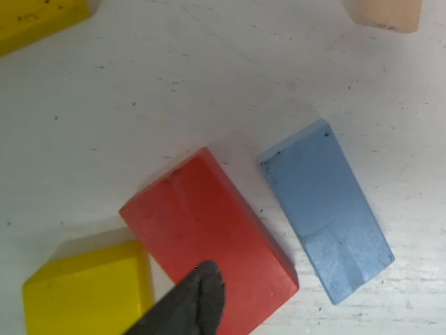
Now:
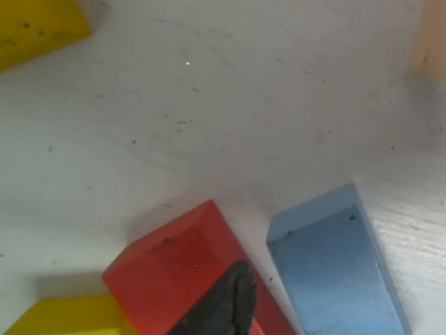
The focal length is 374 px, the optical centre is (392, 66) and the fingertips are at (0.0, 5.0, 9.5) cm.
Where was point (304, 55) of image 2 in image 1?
[273, 20]
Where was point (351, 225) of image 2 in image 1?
[327, 141]
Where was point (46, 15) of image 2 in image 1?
out of view
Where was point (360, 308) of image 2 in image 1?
[341, 210]
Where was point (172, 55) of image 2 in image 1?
[163, 28]
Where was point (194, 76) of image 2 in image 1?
[183, 44]
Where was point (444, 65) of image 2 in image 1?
[380, 10]
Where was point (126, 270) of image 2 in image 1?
[140, 204]
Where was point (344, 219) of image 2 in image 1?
[321, 135]
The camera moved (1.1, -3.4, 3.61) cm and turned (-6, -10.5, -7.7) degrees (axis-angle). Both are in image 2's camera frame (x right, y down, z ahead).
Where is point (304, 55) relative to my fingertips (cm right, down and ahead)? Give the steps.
Same point in image 1: (273, 20)
Lens distortion: small
Without the rotation = (273, 20) rotated by (6, 10.5, 7.7) degrees = (353, -29)
Shift in y = -29 - 55 = -84 px
Pixels from centre = -29 - 66 = -95 px
Depth = (focal length · move down - pixels from centre · move ahead) / shift = (374 · (-3.4) - (-95) · 3.61) / (-84) = (-1271.6 - (-342.95)) / (-84) = -928.65 / (-84) = 11.1 cm
Right of the camera = (x - centre x) · depth / focal length = (304 - 392) · 11.1 / 374 = -2.6 cm
Down from the camera = (y - centre y) · depth / focal length = (55 - 66) · 11.1 / 374 = -0.3 cm
Offset = (right, down, depth) - fingertips = (-2.6, -0.3, 11.1) - (0.0, 5.0, 9.5) = (-2.6, -5.3, 1.6) cm
Between the fingers? no
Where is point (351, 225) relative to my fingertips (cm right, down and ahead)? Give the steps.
Same point in image 1: (327, 141)
Lens distortion: small
Without the rotation = (327, 141) rotated by (6, 10.5, 7.7) degrees = (390, 96)
Shift in y = 96 - 225 = -129 px
Pixels from centre = 96 - 66 = 30 px
Depth = (focal length · move down - pixels from centre · move ahead) / shift = (374 · (-3.4) - 30 · 3.61) / (-129) = (-1271.6 - 108.3) / (-129) = -1379.9 / (-129) = 10.7 cm
Right of the camera ≈ -1.2 cm
Down from the camera ≈ 4.3 cm
Offset = (right, down, depth) - fingertips = (-1.2, 4.3, 10.7) - (0.0, 5.0, 9.5) = (-1.2, -0.7, 1.2) cm
Between the fingers? maybe
